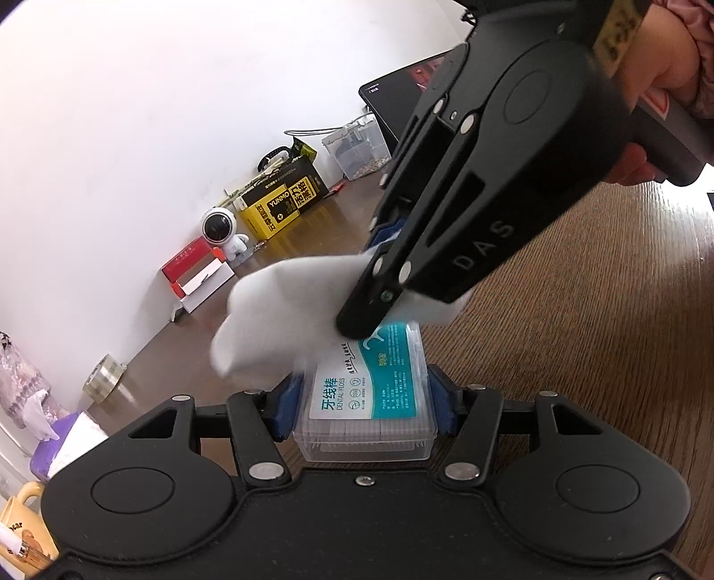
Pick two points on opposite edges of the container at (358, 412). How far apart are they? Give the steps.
True span ≈ 4.9 cm
Edges: (301, 400), (429, 390)
Apparent span = √((429 − 301)² + (400 − 390)²) = 128 px
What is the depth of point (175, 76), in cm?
63.0
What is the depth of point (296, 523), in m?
0.047
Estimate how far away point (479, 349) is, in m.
0.177
